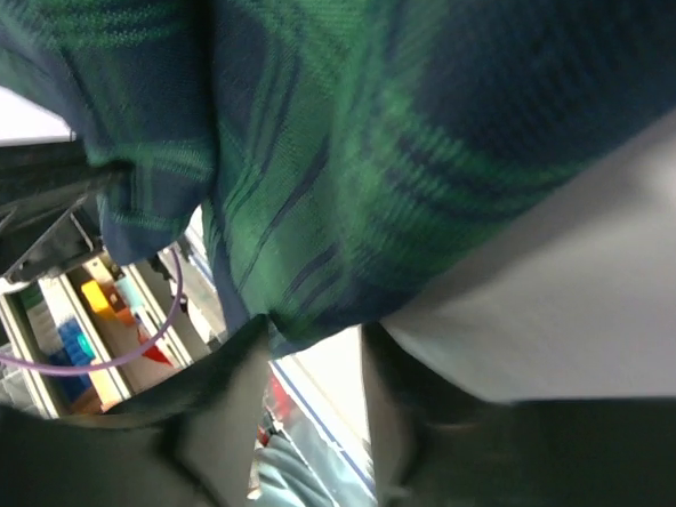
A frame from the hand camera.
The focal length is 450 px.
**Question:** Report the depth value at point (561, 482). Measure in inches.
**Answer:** About 1.2 in from the camera.

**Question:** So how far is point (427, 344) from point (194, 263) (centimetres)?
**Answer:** About 41.0 cm apart.

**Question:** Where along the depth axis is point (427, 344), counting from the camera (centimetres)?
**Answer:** Approximately 12.2 cm.

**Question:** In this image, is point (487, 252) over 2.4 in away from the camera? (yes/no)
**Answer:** Yes.

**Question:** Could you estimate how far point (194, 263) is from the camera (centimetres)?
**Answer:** 49.0 cm.

